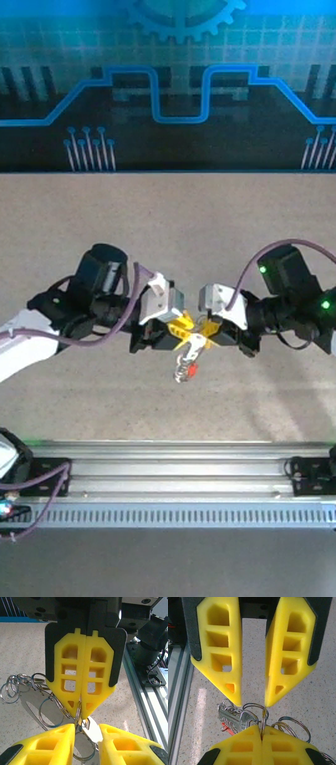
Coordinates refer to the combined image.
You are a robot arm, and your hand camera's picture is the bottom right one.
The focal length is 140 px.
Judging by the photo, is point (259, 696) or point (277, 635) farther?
point (259, 696)

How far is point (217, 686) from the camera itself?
78mm

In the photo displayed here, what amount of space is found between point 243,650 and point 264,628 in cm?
10.1

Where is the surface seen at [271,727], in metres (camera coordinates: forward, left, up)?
(0.087, -0.012, -0.030)

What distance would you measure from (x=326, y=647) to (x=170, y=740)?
0.427 meters

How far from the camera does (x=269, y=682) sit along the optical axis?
7.9cm

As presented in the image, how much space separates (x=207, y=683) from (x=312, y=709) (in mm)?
241

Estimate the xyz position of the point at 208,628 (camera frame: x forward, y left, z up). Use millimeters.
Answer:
(69, 21, 26)

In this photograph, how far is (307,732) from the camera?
0.265m

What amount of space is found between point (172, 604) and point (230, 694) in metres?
0.367

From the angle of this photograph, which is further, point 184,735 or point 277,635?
point 184,735

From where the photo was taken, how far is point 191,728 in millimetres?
273

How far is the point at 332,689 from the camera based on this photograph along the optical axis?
311 millimetres

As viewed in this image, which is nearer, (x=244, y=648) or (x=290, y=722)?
(x=290, y=722)

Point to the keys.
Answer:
[237, 719]

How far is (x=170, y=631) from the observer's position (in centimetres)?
37.9

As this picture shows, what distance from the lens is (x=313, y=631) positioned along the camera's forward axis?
0.228ft

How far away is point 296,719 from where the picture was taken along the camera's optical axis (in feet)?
0.912

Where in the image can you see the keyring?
(263, 719)
